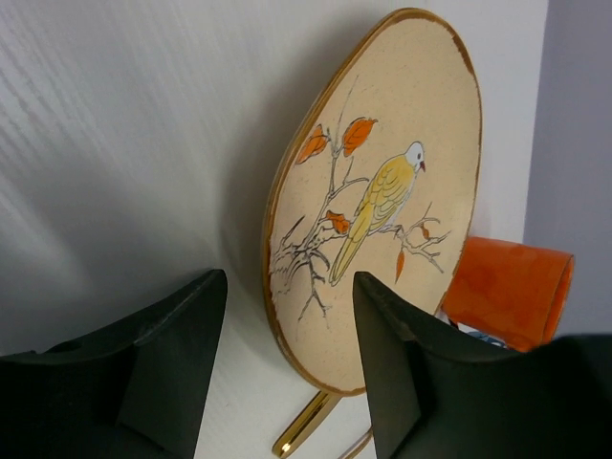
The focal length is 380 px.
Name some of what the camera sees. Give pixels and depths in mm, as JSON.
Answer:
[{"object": "mug", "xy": [507, 287], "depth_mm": 298}, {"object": "plate", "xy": [382, 191], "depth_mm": 209}]

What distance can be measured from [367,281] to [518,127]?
384 mm

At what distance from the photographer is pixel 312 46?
0.527 ft

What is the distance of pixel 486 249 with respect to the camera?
1.052 ft

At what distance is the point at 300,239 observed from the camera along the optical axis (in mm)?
165

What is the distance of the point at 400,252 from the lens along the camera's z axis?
0.792 feet

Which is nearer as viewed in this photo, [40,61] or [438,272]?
[40,61]

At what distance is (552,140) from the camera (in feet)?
1.564

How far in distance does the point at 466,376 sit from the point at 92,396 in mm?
55

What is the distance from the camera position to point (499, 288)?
302mm

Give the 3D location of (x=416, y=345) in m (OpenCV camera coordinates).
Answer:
(0.023, 0.022, 0.074)

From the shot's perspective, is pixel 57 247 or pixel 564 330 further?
pixel 564 330

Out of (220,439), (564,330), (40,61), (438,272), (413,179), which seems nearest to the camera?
(40,61)

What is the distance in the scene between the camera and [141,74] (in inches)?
4.44

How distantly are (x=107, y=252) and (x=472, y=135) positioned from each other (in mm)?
231

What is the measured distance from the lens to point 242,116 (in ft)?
0.468

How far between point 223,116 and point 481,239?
0.911 feet

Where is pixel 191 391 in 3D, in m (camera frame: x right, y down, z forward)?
(-0.032, 0.045, 0.107)
